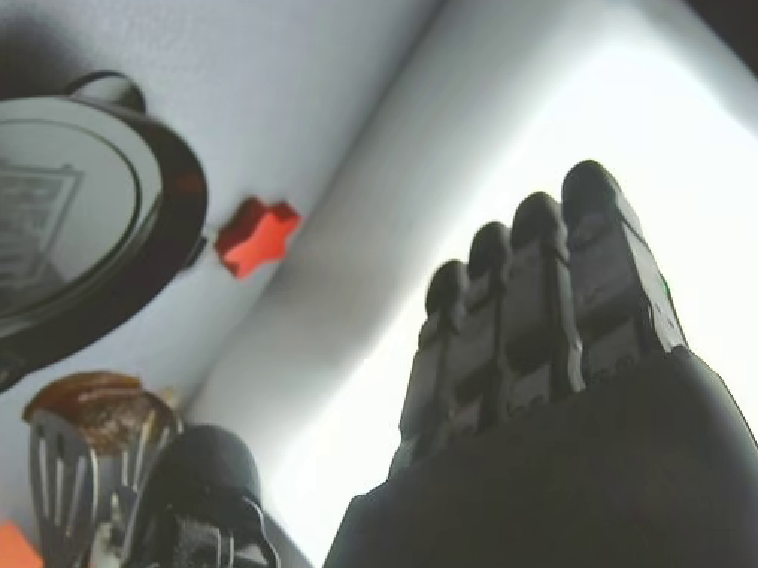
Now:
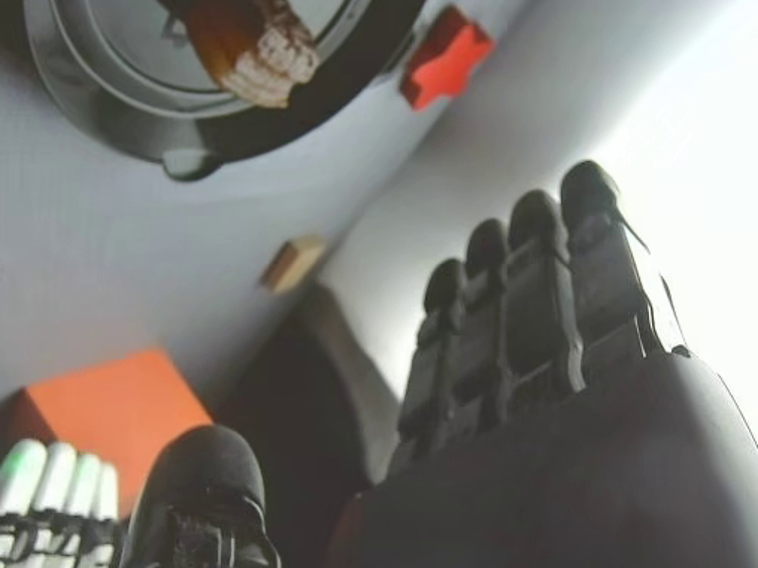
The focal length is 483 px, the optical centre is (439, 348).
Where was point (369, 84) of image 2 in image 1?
[173, 278]
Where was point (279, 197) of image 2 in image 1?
[116, 368]
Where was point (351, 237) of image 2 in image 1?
[214, 379]
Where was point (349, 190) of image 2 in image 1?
[197, 344]
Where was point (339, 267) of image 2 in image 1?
[206, 408]
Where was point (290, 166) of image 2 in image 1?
[119, 343]
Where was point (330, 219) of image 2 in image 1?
[184, 371]
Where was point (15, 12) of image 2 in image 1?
out of view
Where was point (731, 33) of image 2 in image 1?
[499, 196]
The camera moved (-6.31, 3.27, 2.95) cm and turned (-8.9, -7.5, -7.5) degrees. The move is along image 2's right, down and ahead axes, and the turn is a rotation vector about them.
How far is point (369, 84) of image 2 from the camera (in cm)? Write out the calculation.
Same point in image 1: (173, 278)
Lens distortion: small
With the camera's turn undone = (173, 278) rotated by (8.9, 7.5, 7.5) degrees = (257, 176)
Disparity in x = 257 − 369 = -112 px
Pixels from centre = 257 − 439 = -182 px
Depth = (focal length × move right − pixels from centre × move ahead) / disparity = (483 × (-6.31) − (-182) × 2.95) / (-112) = (-3047.73 − (-536.9)) / (-112) = -2510.83 / (-112) = 22.4 cm
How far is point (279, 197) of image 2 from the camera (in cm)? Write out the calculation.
Same point in image 1: (116, 368)
Lens distortion: small
With the camera's turn undone = (116, 368) rotated by (8.9, 7.5, 7.5) degrees = (202, 258)
Disparity in x = 202 − 279 = -77 px
Pixels from centre = 202 − 439 = -237 px
Depth = (focal length × move right − pixels from centre × move ahead) / disparity = (483 × (-6.31) − (-237) × 2.95) / (-77) = (-3047.73 − (-699.15)) / (-77) = -2348.58 / (-77) = 30.5 cm
